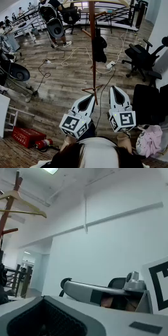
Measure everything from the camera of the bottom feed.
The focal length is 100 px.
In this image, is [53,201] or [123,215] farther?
[53,201]

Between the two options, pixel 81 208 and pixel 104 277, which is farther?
pixel 81 208

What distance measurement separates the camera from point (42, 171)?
1.75m

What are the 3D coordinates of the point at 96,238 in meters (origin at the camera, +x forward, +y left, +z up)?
(1.677, -0.202, 0.208)

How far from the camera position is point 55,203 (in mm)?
2714

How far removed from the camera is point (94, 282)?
1.46m

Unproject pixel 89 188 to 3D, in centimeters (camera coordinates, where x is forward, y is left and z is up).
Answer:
(198.8, -21.7, 135.2)

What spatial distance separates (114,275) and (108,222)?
82.1 cm

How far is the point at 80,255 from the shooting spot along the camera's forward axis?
175.0 centimetres

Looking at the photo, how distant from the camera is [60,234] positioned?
2.22 metres

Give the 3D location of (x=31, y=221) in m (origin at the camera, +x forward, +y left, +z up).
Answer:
(3.513, 2.101, 1.338)

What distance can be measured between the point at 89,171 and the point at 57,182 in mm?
875

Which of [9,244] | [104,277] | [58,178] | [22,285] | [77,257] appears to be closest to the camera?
[104,277]

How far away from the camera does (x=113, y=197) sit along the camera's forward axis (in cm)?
161.8

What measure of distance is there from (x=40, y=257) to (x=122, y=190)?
362.8cm

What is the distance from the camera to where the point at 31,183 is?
206.5 cm

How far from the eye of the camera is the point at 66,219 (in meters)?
2.17

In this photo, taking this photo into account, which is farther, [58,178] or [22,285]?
[22,285]

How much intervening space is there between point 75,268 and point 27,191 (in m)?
2.40

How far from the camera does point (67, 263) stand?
1851 mm

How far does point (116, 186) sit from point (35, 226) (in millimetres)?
2805

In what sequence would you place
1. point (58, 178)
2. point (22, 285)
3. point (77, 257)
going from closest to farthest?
point (77, 257) → point (58, 178) → point (22, 285)

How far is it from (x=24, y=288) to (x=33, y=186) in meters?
3.08
